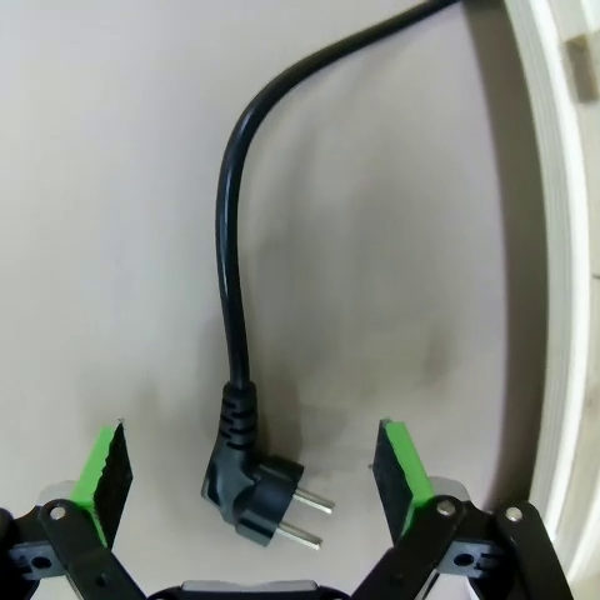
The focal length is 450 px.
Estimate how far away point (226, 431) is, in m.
0.16
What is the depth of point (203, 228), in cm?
16.4
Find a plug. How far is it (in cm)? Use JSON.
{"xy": [253, 486], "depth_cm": 15.9}
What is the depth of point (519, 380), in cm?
16.9
